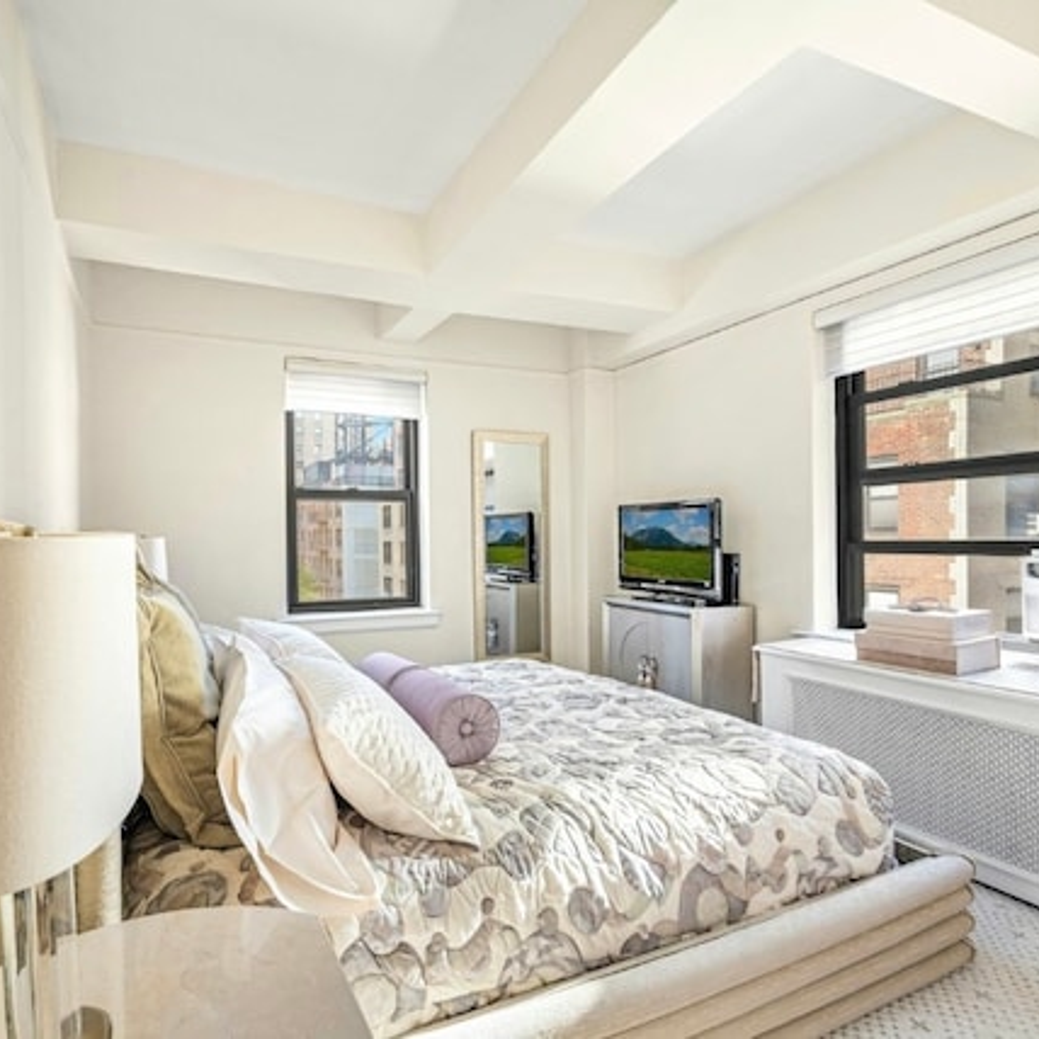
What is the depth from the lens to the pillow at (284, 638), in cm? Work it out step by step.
Opposite edges: (237, 622), (346, 663)
Actual span parallel to the image plane ≈ 36.5 cm
Apparent span = √((346 - 237)² + (663 - 622)²) = 116 px
Focal length ≈ 640 px
Depth = focal length × actual span / apparent span = 640 × 36.5 / 116 = 201.4 cm
